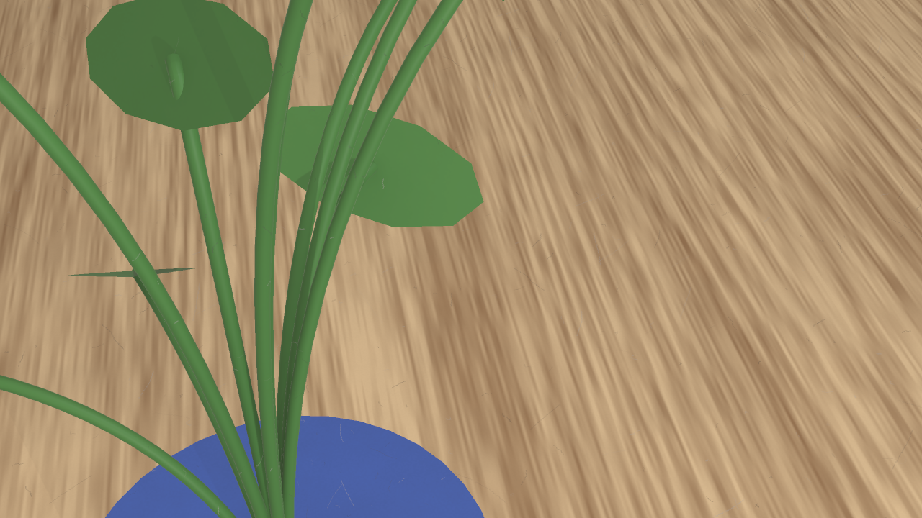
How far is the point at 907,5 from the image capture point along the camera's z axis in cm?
89.3

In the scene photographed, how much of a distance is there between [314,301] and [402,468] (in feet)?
0.430

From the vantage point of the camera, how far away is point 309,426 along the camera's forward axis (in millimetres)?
412

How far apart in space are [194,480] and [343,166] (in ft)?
0.376

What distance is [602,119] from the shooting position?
2.553 feet

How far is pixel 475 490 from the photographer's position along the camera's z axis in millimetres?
545

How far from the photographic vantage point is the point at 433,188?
316 millimetres

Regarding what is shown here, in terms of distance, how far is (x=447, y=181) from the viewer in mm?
315

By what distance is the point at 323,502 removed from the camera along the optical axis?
38.7 centimetres

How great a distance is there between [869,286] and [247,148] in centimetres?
41.2

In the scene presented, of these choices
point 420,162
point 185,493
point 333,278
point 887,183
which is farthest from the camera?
point 887,183

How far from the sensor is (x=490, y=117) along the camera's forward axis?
78.0cm

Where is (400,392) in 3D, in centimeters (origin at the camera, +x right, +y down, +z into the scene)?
(-3.2, 7.2, 59.2)

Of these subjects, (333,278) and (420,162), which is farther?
(333,278)

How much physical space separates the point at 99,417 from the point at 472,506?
0.135 metres

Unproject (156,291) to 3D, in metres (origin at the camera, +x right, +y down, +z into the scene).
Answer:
(-0.073, 0.008, 0.263)

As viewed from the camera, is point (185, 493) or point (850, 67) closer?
point (185, 493)

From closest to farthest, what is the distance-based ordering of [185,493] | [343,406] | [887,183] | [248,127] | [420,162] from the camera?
1. [420,162]
2. [185,493]
3. [343,406]
4. [887,183]
5. [248,127]

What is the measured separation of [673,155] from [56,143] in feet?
1.861

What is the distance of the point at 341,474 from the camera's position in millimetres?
396

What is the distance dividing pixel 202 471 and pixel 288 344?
0.111 meters

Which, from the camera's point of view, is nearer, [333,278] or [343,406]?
[343,406]

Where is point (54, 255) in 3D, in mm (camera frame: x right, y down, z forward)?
(-249, -2, 675)
